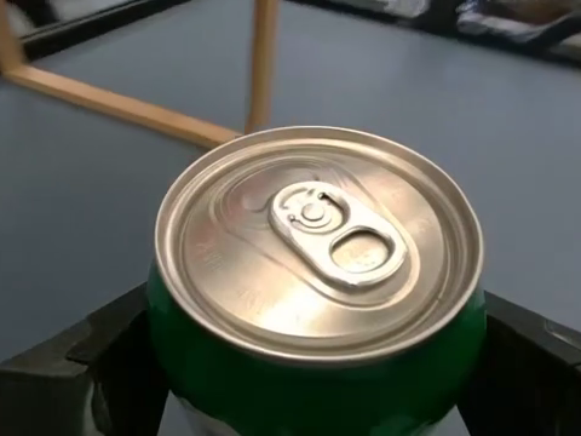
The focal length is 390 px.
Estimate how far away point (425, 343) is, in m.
0.06
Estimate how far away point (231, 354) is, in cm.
6.2
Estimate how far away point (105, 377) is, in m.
0.06
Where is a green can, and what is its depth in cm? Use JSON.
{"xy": [316, 310], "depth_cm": 6.3}
